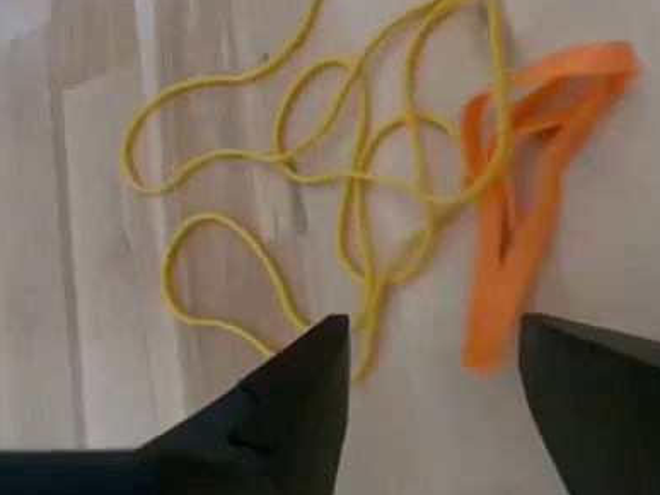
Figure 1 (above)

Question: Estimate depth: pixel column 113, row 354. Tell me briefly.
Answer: Approximately 20.7 cm.

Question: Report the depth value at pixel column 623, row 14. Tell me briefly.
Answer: 12.8 cm or so.

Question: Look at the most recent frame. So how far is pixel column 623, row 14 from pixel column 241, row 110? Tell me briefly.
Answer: Approximately 11.7 cm.

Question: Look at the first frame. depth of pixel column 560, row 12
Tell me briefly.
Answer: 13.5 cm, roughly.

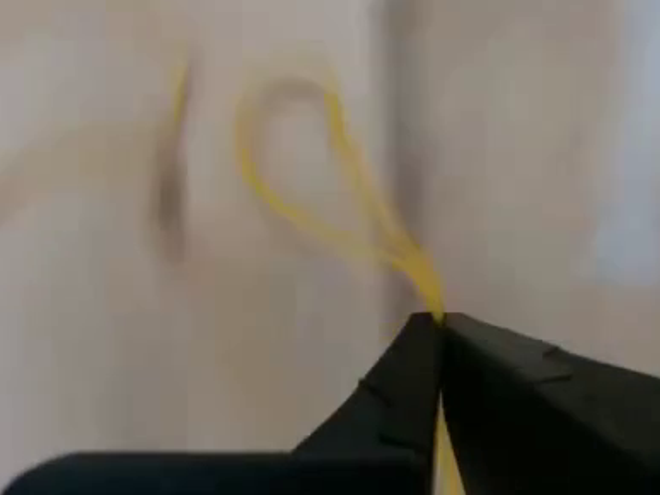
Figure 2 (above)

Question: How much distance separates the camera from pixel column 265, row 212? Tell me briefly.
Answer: Its depth is about 12.2 cm.

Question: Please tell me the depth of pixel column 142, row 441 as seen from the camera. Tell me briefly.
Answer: 12.2 cm from the camera.

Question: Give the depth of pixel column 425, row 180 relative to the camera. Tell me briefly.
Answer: About 12.4 cm from the camera.

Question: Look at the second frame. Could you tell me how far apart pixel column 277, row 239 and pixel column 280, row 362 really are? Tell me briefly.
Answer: It's about 2.7 cm.

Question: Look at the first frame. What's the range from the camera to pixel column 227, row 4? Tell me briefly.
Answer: Looks like 19.2 cm.

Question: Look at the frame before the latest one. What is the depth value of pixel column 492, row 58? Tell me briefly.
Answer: It's about 14.3 cm away.

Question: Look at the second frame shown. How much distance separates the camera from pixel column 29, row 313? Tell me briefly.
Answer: Maybe 12.1 cm.

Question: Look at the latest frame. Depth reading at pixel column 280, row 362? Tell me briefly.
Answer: 12.2 cm from the camera.

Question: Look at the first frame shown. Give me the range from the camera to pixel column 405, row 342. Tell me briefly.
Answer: Approximately 15.1 cm.

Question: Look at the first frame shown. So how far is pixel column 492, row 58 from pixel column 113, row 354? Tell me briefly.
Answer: 16.3 cm

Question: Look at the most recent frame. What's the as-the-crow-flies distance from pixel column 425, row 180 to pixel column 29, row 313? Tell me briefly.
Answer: About 8.9 cm apart.

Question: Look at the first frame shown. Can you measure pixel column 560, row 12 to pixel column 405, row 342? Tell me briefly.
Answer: Best guess: 9.5 cm.

